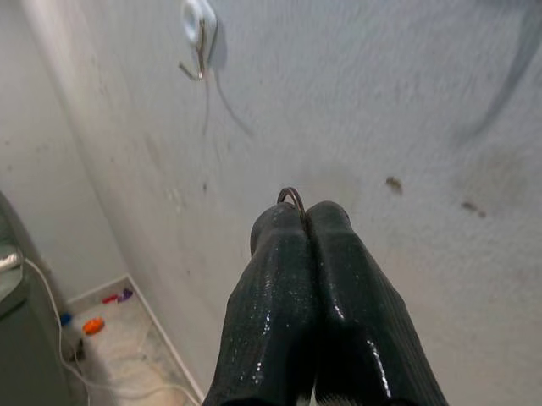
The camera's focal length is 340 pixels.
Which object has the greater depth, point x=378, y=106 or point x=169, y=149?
point x=169, y=149
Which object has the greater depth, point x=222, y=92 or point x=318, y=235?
point x=222, y=92
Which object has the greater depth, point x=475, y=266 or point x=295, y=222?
point x=475, y=266
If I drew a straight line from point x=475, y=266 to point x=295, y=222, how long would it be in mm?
about 101 millimetres
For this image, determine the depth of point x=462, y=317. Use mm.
about 155 millimetres
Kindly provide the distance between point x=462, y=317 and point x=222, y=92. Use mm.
about 218 millimetres
